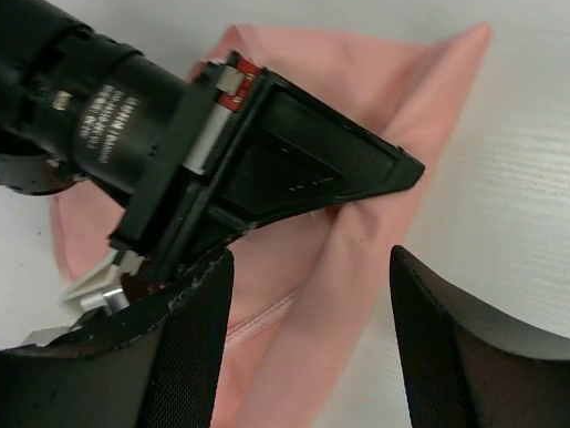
Prompt: Estimate the camera's range to the spot at pixel (85, 415). Roughly is fine.
Response: 6 cm

Prompt: Find the depth of the spot at pixel (101, 21).
Options: 118 cm | 62 cm | 32 cm
Response: 32 cm

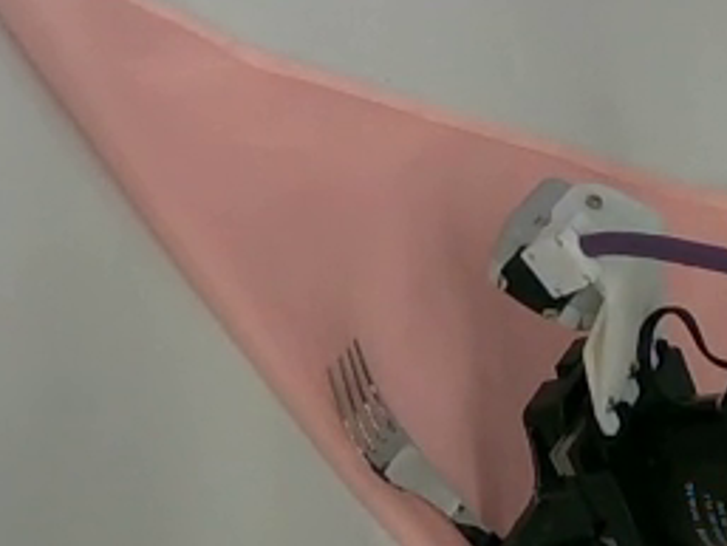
Prompt: Estimate the camera's range to the spot at pixel (236, 244).
Options: 21 cm | 10 cm | 4 cm | 46 cm
Response: 46 cm

Prompt: Find the depth of the spot at pixel (394, 510).
Options: 45 cm | 26 cm
Response: 45 cm

